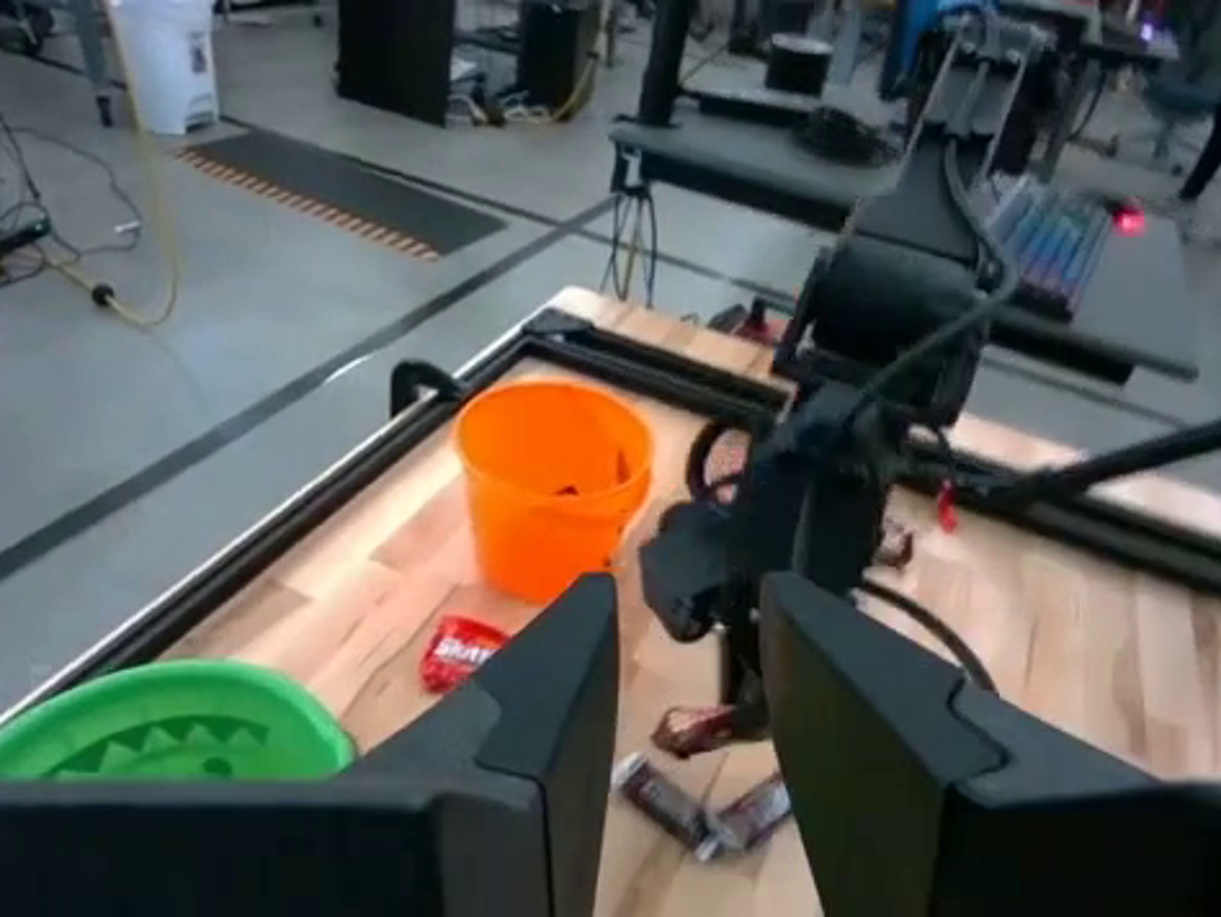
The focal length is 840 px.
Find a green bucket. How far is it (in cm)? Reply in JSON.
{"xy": [186, 719], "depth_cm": 39.9}
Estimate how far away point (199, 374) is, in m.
2.315
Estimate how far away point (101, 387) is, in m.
2.208
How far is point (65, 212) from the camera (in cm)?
299.0
